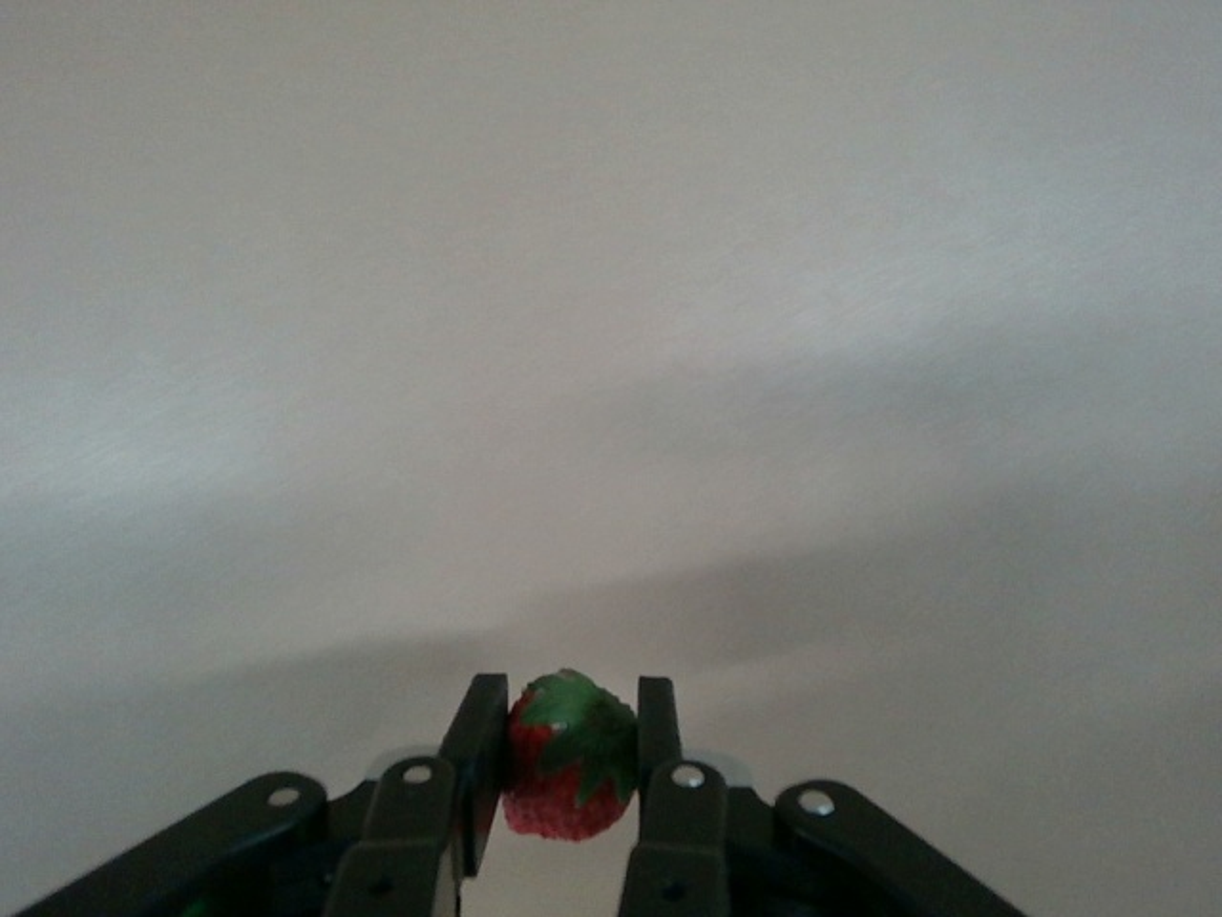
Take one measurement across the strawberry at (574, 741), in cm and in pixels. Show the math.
Real size ~ 3.3 cm
Edge pixels: (563, 839), (582, 674)
Size in the image = sqrt((582 - 563)**2 + (839 - 674)**2) = 166 px
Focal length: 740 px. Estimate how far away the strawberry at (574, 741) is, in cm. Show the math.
Distance = focal length * real size / size in the image = 740 * 3.3 / 166 = 14.7 cm
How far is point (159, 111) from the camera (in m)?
0.227
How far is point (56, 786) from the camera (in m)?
0.238
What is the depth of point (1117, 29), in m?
0.264
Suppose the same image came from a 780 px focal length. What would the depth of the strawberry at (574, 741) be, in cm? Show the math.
Distance = focal length * real size / size in the image = 780 * 3.3 / 166 = 15.5 cm
